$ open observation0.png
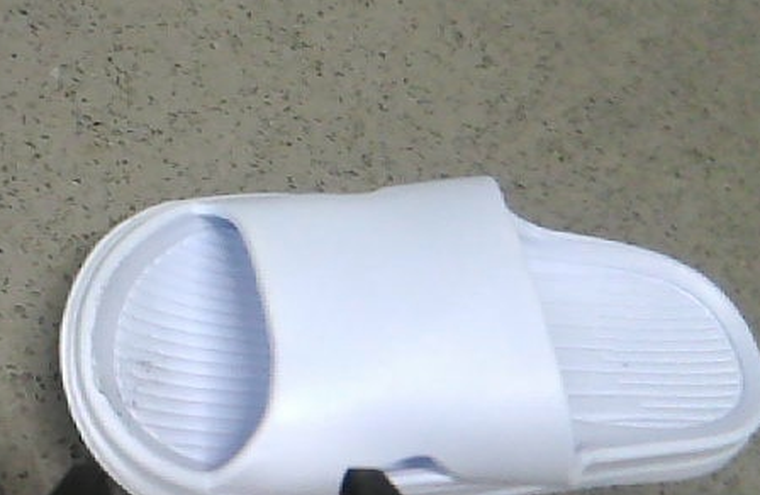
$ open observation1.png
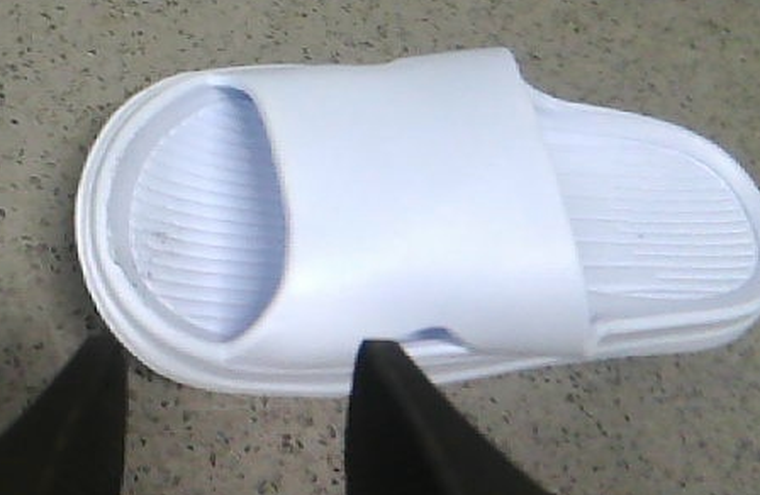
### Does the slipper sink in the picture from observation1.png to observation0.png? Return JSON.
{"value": "yes"}

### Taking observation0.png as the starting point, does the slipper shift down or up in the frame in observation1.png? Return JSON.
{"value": "up"}

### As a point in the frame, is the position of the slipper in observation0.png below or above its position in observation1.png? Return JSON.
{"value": "below"}

